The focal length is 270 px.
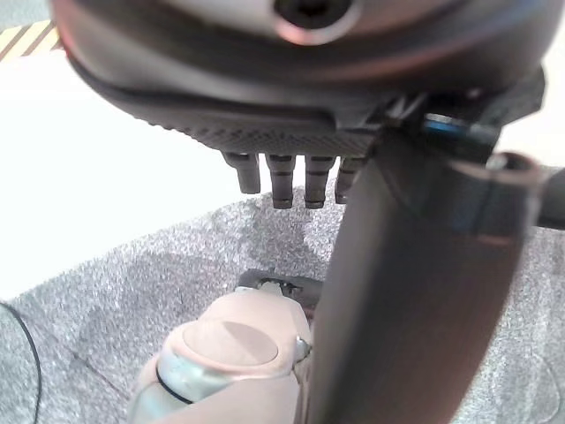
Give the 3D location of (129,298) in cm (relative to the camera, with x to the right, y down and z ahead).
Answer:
(-30.4, 13.8, 48.9)

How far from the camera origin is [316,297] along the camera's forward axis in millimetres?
478

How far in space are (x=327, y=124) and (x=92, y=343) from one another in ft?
1.969

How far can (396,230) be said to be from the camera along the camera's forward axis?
0.065 metres

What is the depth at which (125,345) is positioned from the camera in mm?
478

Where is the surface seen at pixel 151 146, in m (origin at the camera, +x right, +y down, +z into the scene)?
(-0.286, -0.153, 0.532)

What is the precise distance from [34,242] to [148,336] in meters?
0.275

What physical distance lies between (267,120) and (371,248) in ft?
0.136

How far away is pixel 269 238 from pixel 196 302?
0.591 ft

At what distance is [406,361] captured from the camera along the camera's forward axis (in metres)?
0.069

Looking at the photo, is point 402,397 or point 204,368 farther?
point 204,368

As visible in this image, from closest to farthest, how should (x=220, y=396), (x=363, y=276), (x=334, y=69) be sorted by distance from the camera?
(x=334, y=69) < (x=363, y=276) < (x=220, y=396)

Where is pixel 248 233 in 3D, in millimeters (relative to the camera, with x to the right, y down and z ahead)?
(-91, 21, 525)

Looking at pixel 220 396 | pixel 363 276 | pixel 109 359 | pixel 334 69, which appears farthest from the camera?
pixel 109 359

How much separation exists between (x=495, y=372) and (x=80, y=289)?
786 millimetres

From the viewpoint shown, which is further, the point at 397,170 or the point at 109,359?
the point at 109,359

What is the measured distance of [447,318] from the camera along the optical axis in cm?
6.4

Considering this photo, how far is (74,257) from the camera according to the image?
1.612 ft

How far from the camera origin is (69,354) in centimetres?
46.7

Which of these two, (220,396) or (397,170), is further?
(220,396)

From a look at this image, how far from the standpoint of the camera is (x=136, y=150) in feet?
1.733

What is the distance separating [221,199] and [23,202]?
1.201ft

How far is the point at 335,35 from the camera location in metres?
0.046
